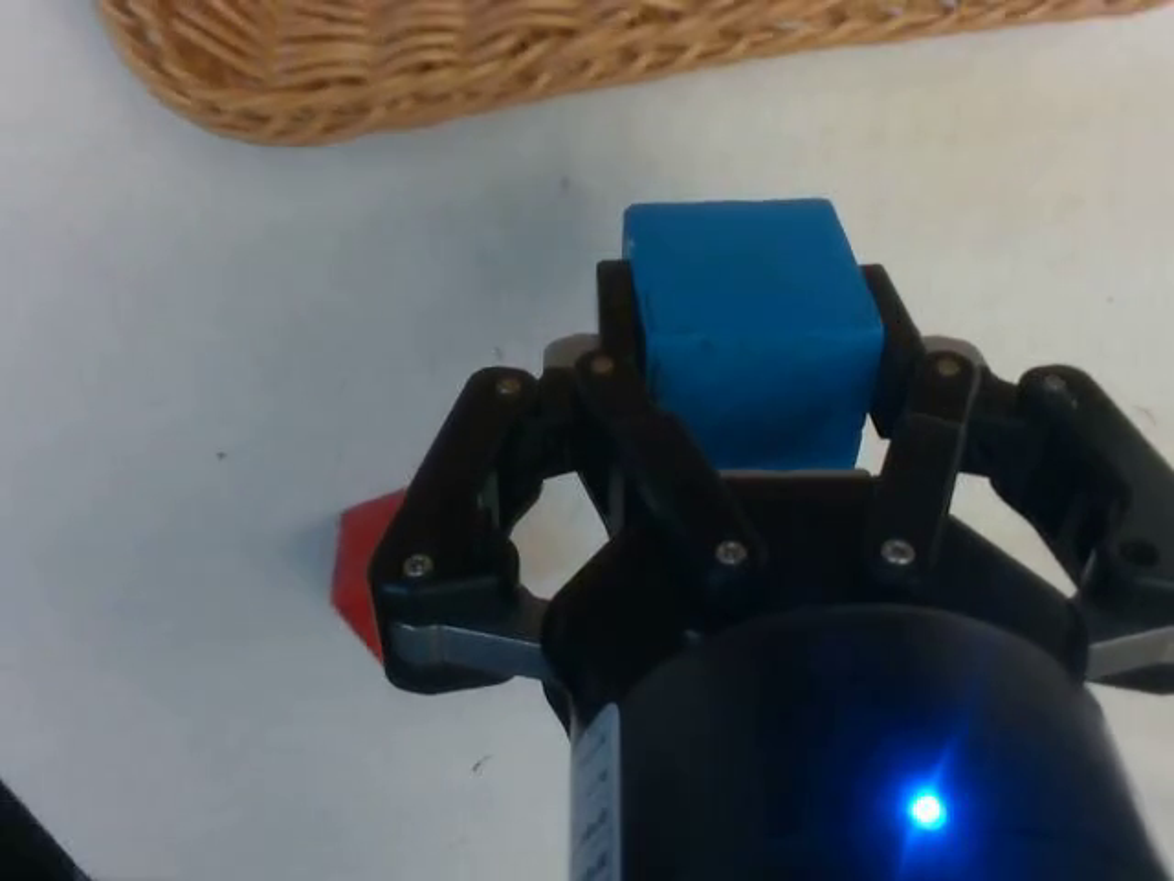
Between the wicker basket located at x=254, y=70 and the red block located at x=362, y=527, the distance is 196 millimetres.
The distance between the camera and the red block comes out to 429 millimetres.
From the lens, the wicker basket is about 276 millimetres away.
